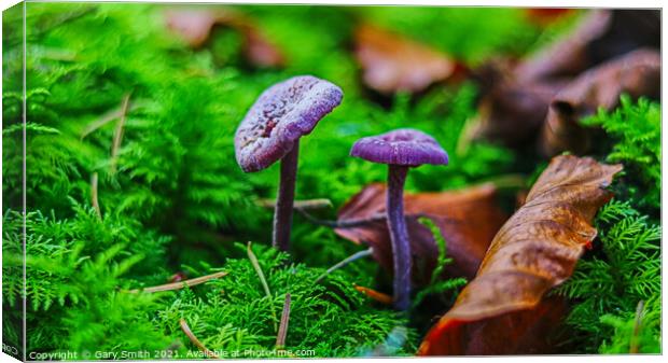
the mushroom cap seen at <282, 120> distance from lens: 26.0 cm
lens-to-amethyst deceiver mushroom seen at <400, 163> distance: 26.4 cm
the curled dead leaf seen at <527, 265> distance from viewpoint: 25.3 cm
